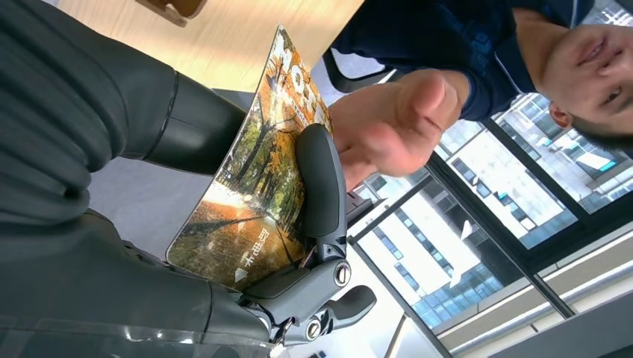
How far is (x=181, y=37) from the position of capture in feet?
1.152

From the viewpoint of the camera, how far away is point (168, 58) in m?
0.361

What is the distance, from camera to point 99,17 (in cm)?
27.8

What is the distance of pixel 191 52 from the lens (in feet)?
1.234

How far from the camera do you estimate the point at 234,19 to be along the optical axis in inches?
14.93
